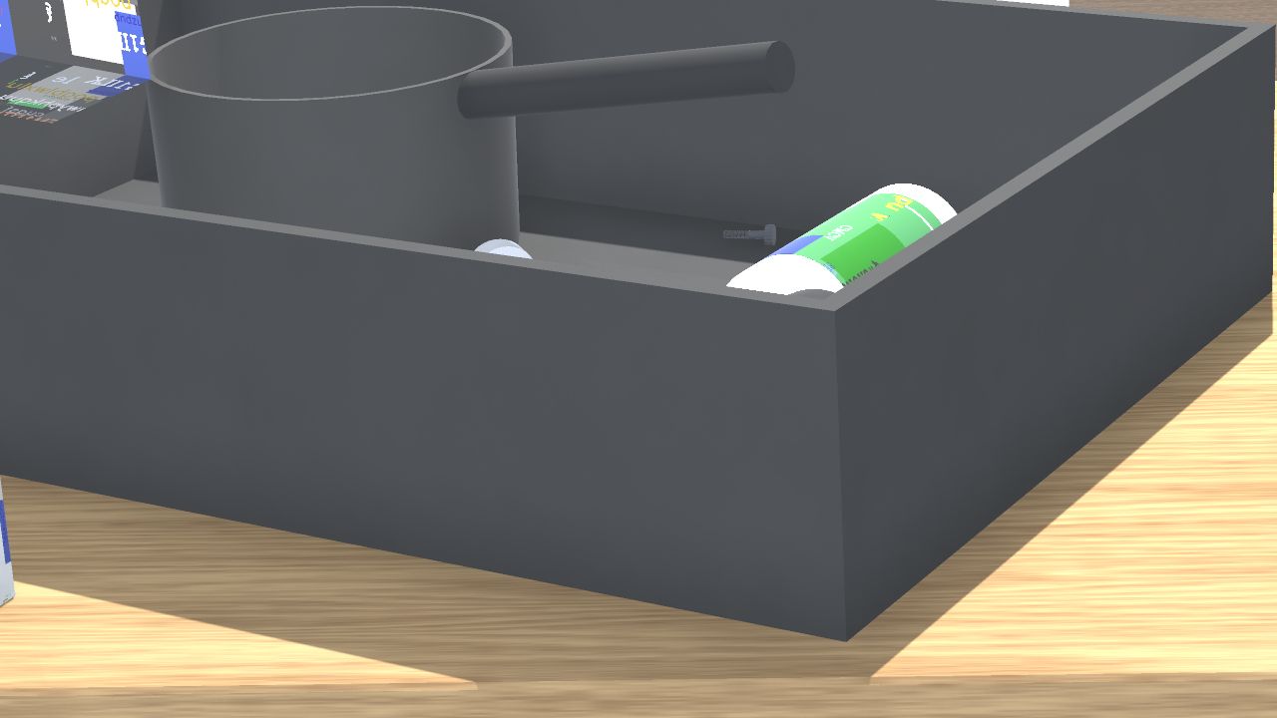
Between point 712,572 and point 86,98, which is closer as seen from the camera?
point 712,572

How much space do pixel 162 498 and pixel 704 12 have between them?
0.405m

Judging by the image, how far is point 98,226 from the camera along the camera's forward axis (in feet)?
4.120

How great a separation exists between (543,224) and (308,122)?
0.174 m

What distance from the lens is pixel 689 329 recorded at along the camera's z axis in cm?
112.8

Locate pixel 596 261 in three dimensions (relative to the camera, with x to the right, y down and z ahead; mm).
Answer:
(-20, -45, 1533)

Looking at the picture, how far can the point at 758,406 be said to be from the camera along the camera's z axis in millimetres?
1123

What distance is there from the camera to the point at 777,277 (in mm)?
1328

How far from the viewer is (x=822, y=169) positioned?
1.544 m

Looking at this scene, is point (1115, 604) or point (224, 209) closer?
point (1115, 604)

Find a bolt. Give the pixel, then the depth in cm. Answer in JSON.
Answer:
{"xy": [754, 234], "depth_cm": 154.1}

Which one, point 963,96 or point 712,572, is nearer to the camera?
point 712,572

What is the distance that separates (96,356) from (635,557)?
24.4 centimetres

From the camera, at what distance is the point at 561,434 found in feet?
3.842

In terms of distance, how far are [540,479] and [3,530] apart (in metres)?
0.196

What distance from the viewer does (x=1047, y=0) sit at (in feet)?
15.478

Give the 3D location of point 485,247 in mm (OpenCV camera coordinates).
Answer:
(-68, -49, 1467)

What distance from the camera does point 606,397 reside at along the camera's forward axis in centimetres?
115.6
